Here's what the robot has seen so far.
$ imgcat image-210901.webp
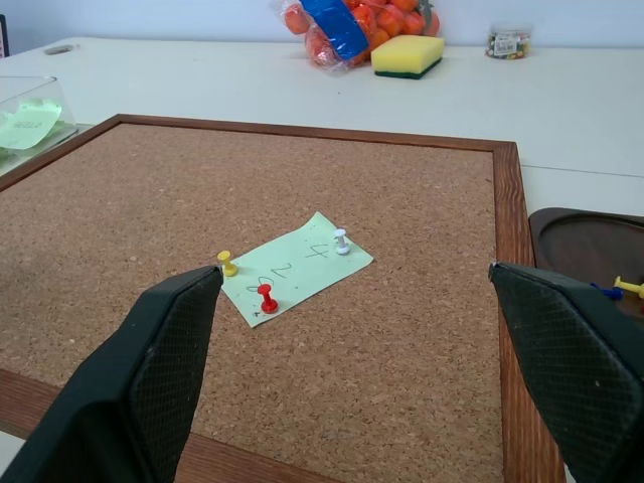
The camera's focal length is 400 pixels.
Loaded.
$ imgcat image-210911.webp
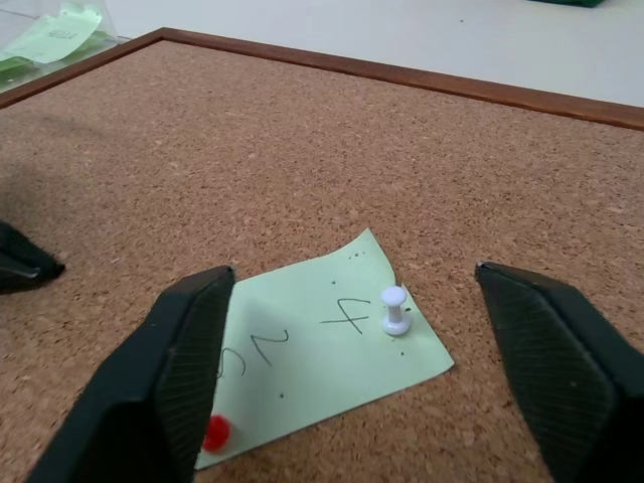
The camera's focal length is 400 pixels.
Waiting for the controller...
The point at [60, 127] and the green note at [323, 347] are 0.20 m apart.
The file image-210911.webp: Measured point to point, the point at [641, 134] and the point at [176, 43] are 0.30 m apart.
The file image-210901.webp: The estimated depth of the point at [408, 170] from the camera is 0.28 m.
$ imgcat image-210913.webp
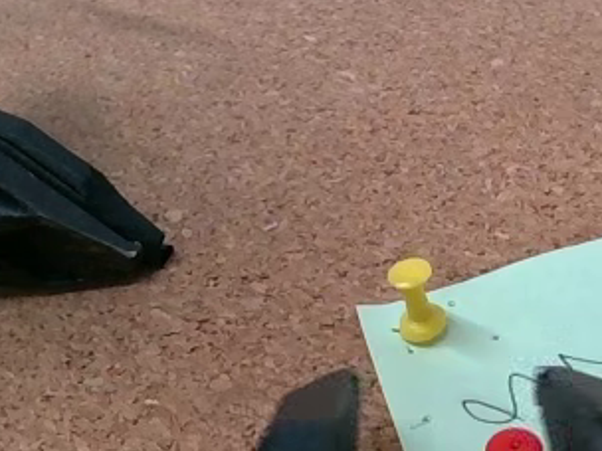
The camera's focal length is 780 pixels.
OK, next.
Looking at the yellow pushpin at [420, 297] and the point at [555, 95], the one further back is the point at [555, 95].
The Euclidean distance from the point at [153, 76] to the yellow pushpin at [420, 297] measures 0.12 m.
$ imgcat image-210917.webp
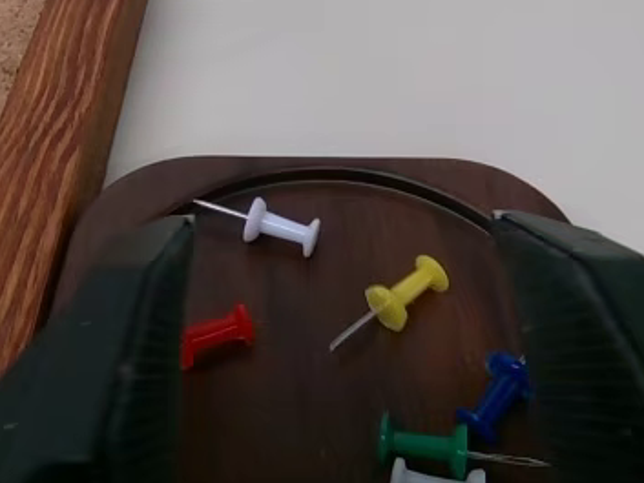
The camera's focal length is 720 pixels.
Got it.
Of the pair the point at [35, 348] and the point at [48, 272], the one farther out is the point at [48, 272].
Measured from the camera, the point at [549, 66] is 0.17 m away.
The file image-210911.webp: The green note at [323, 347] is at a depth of 0.11 m.
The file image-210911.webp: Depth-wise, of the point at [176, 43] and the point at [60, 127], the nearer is the point at [60, 127].
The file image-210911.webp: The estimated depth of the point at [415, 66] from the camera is 0.25 m.
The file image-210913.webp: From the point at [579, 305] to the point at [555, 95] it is 0.07 m.
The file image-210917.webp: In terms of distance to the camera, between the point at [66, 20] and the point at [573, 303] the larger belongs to the point at [66, 20].
